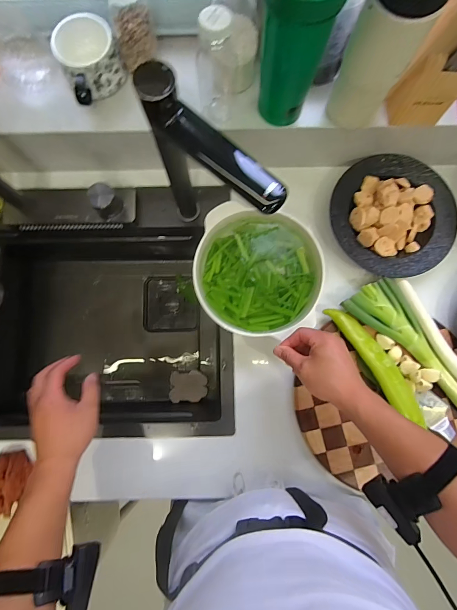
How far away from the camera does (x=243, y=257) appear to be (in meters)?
0.551

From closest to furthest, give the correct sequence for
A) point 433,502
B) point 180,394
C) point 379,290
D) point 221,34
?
point 433,502 < point 221,34 < point 379,290 < point 180,394

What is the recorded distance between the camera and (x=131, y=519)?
896mm

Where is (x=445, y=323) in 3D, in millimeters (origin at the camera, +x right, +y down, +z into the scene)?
(387, 33, 583)

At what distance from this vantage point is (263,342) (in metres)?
0.584

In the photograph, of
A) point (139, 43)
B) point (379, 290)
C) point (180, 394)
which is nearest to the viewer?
point (139, 43)

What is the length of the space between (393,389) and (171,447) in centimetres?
38.3

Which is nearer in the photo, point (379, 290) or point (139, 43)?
point (139, 43)

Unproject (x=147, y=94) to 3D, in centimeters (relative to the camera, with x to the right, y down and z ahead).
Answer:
(-7.9, -20.4, 31.6)

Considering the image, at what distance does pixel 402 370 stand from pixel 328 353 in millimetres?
200

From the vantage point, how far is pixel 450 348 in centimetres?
54.1

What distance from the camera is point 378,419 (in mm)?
380

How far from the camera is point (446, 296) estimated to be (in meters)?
0.593

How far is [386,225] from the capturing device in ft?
1.835

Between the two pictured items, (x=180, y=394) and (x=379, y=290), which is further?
(x=180, y=394)

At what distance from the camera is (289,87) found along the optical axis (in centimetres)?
45.9

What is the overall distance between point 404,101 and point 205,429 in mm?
605

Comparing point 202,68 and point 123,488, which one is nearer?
point 202,68

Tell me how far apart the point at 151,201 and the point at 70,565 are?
57.0 centimetres

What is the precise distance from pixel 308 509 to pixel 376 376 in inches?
8.96

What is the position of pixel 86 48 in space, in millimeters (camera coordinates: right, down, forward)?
(-242, -437, 557)

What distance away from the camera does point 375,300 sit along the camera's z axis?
0.555 metres

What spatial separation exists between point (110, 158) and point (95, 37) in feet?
0.649
